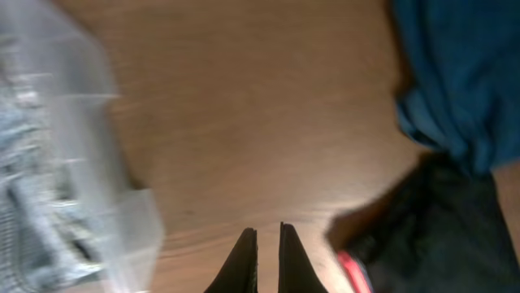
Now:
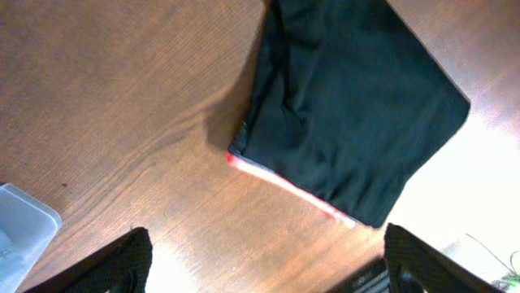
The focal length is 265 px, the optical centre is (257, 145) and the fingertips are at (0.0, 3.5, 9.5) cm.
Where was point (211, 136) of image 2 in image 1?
[332, 232]
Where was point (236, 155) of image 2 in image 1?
[354, 260]
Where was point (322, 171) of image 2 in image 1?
out of view
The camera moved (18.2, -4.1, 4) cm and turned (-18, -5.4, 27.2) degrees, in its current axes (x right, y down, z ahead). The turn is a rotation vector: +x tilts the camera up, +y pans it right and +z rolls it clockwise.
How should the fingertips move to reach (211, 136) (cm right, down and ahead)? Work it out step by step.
Same point in image 1: (332, 232)
Lens distortion: small
Without the rotation = (332, 232) rotated by (18, 5.4, -27.2) degrees = (369, 101)
Disparity in x = 369 − 211 = 158 px
Pixels from centre = 369 − 257 = 112 px
Depth = (focal length × move right − pixels from centre × move ahead) / disparity = (265 × 18.2 − 112 × 4) / 158 = (4823 − 448) / 158 = 4375 / 158 = 27.7 cm
Right of the camera = (x − centre x) × depth / focal length = (211 − 257) × 27.7 / 265 = -4.8 cm
Down from the camera = (y − centre y) × depth / focal length = (136 − 145) × 27.7 / 265 = -0.9 cm
Offset = (right, down, depth) − fingertips = (-4.8, -0.9, 27.7) − (0.0, 3.5, 9.5) = (-4.8, -4.4, 18.2) cm
If I closed now, would that point be between the fingertips? no
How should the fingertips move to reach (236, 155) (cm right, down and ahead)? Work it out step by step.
Same point in image 1: (354, 260)
Lens distortion: small
Without the rotation = (354, 260) rotated by (18, 5.4, -27.2) degrees = (399, 115)
Disparity in x = 399 − 236 = 163 px
Pixels from centre = 399 − 257 = 142 px
Depth = (focal length × move right − pixels from centre × move ahead) / disparity = (265 × 18.2 − 142 × 4) / 163 = (4823 − 568) / 163 = 4255 / 163 = 26.1 cm
Right of the camera = (x − centre x) × depth / focal length = (236 − 257) × 26.1 / 265 = -2.1 cm
Down from the camera = (y − centre y) × depth / focal length = (155 − 145) × 26.1 / 265 = 1.0 cm
Offset = (right, down, depth) − fingertips = (-2.1, 1.0, 26.1) − (0.0, 3.5, 9.5) = (-2.1, -2.5, 16.6) cm
If I closed now, would that point be between the fingertips? no
